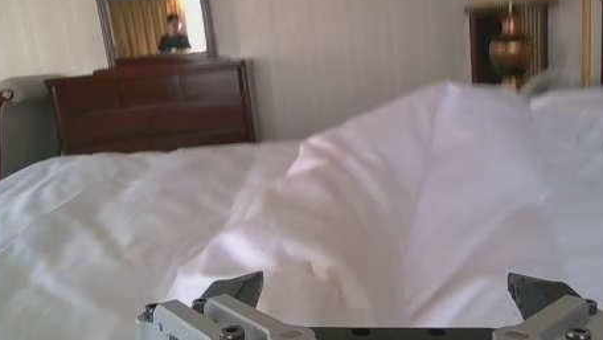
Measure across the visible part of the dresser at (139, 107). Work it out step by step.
Physical size ≈ 115.1 cm
Endpoints: (56, 115), (250, 97)
Size in pixels = √((250 − 56)² + (115 − 97)²) = 195 px
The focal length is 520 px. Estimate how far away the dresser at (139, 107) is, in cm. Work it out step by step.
Depth = focal length × physical size / size in pixels = 520 × 115.1 / 195 = 306.9 cm
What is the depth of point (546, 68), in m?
2.62
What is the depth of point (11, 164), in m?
2.94
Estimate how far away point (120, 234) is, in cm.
91.6
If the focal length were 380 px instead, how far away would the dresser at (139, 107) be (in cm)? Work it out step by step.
Depth = focal length × physical size / size in pixels = 380 × 115.1 / 195 = 224.3 cm
